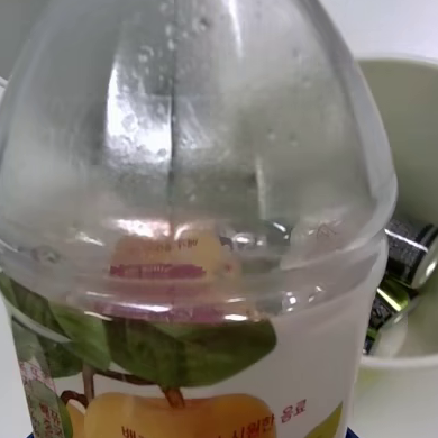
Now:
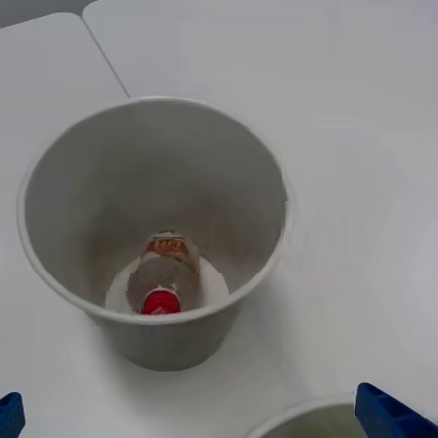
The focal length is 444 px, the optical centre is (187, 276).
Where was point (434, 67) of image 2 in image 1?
out of view
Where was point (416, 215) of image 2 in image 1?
[352, 6]
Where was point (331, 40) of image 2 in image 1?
out of view
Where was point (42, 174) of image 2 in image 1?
out of view
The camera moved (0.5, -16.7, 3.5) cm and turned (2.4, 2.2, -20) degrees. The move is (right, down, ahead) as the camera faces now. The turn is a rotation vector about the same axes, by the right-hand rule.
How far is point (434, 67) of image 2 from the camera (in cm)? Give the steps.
In image 1: out of view, so can't triangulate
Depth by eye ≈ 71.5 cm
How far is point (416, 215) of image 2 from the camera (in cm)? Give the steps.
In image 1: (352, 6)
Lens distortion: too large to triangulate
Depth by eye ≈ 58.6 cm
